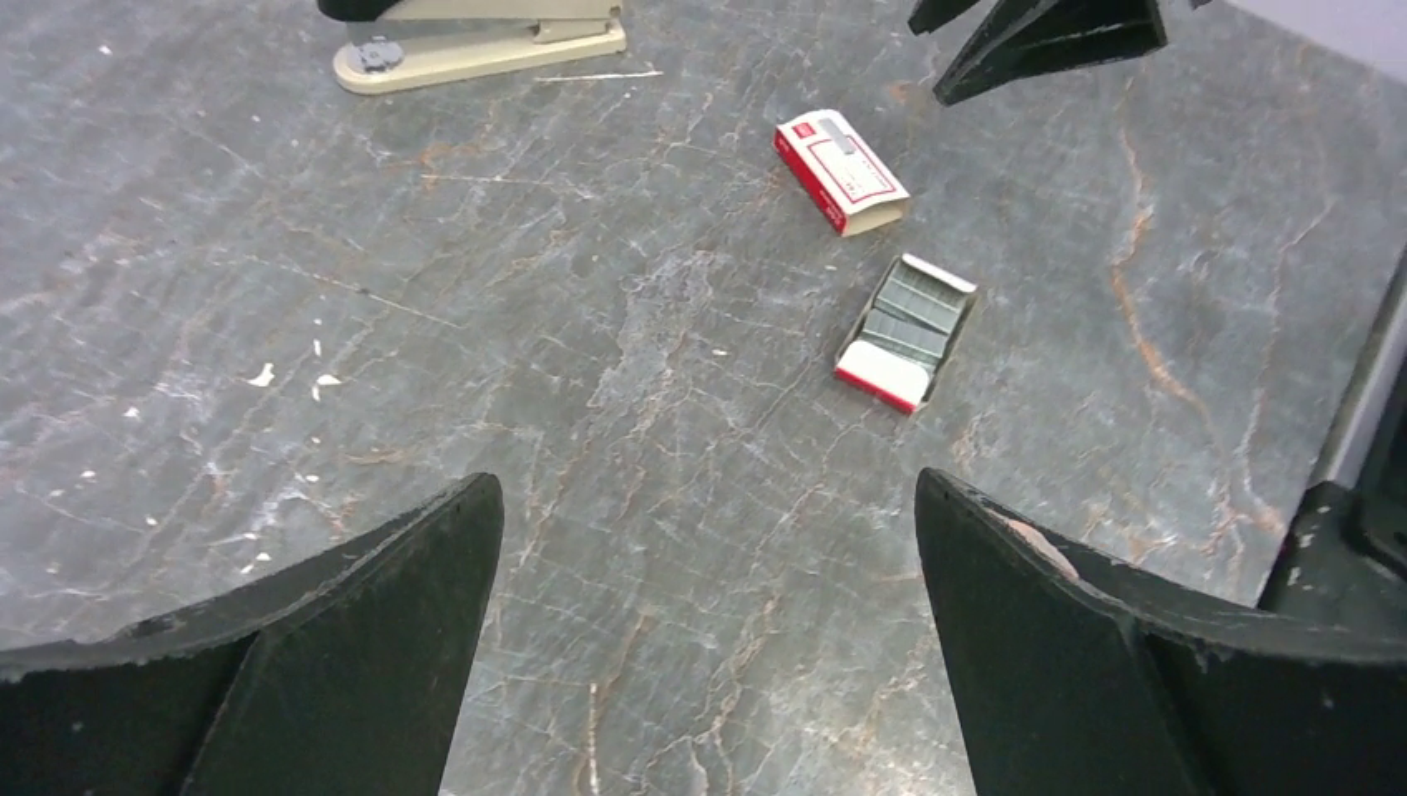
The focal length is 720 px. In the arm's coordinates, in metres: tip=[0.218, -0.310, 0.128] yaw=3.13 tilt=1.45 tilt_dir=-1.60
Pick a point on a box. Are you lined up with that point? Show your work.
Box: at (851, 186)
Spot straight below the gripper: (681, 634)
Error right in the picture ≈ 0.077 m
Error up in the picture ≈ 0.202 m
Picture right, in the arm's axes = (cos(yaw), sin(yaw)) = (cos(3.13), sin(3.13)) = (-1.000, 0.012)
Picture up, in the arm's axes = (-sin(yaw), cos(yaw)) = (-0.012, -1.000)
Move = error right × picture right + error up × picture up = 0.077 × (-1.000, 0.012) + 0.202 × (-0.012, -1.000) = (-0.079, -0.201) m
Target = tip + move = (0.218, -0.310) + (-0.079, -0.201) = (0.139, -0.511) m
Distance to move = √((-0.079)² + (-0.201)²) = 0.216 m
Lined up (within 0.02 m)? 0.216 ≥ 0.02, so no
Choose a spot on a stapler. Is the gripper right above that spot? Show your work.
Stapler: at (427, 42)
Spot straight below the gripper: (681, 634)
Error right in the picture ≈ -0.141 m
Error up in the picture ≈ 0.300 m
Picture right, in the arm's axes = (cos(yaw), sin(yaw)) = (cos(3.13), sin(3.13)) = (-1.000, 0.012)
Picture up, in the arm's axes = (-sin(yaw), cos(yaw)) = (-0.012, -1.000)
Move = error right × picture right + error up × picture up = -0.141 × (-1.000, 0.012) + 0.300 × (-0.012, -1.000) = (0.137, -0.302) m
Target = tip + move = (0.218, -0.310) + (0.137, -0.302) = (0.355, -0.612) m
Distance to move = √(0.137² + (-0.302)²) = 0.332 m
Lined up (within 0.02 m)? 0.332 ≥ 0.02, so no
